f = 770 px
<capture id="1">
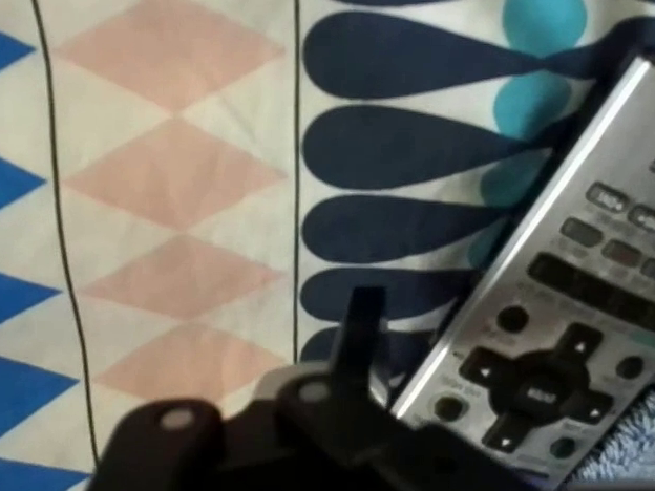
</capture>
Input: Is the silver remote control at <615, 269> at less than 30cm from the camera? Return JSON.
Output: {"result": true}
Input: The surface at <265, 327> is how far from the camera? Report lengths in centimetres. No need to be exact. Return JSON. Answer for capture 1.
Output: {"result_cm": 18}
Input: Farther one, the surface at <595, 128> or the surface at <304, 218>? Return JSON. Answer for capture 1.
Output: {"result": "surface at <304, 218>"}
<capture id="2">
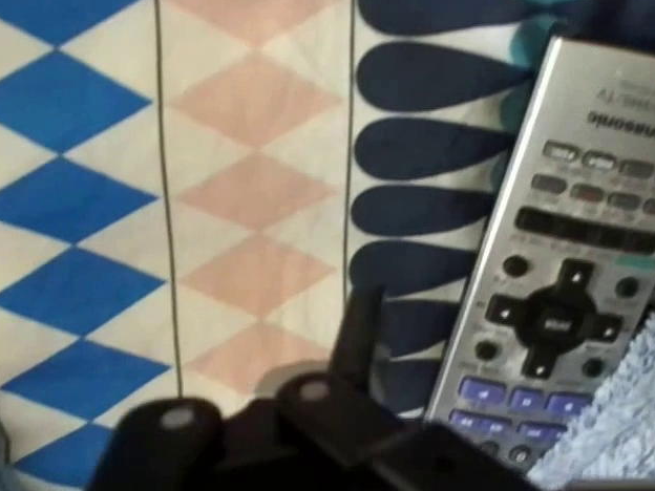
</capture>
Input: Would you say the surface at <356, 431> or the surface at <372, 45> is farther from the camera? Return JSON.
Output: {"result": "surface at <372, 45>"}
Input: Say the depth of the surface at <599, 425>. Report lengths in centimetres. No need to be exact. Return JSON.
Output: {"result_cm": 20}
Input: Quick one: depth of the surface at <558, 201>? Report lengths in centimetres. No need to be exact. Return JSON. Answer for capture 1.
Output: {"result_cm": 15}
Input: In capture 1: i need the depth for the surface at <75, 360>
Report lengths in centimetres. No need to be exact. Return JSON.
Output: {"result_cm": 18}
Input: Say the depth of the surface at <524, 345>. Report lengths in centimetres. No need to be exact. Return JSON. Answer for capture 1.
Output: {"result_cm": 17}
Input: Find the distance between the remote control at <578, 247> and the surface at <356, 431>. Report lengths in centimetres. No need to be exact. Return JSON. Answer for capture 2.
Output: {"result_cm": 11}
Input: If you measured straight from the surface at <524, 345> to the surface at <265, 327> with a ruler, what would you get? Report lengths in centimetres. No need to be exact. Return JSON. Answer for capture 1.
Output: {"result_cm": 6}
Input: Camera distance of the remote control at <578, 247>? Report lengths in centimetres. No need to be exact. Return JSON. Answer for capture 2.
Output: {"result_cm": 20}
